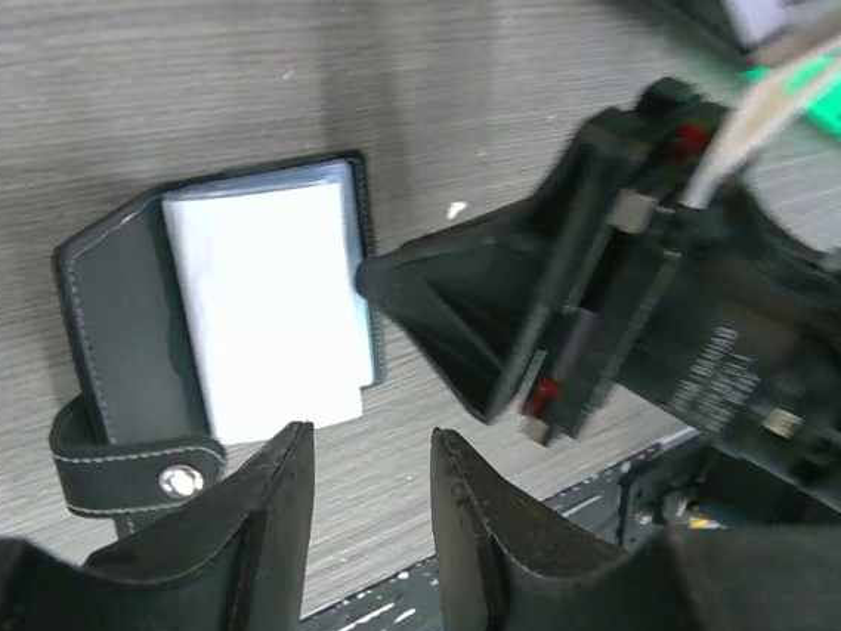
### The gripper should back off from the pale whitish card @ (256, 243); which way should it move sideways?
Right.

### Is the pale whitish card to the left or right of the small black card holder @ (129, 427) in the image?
Right.

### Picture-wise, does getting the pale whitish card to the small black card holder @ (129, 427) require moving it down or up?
Down.

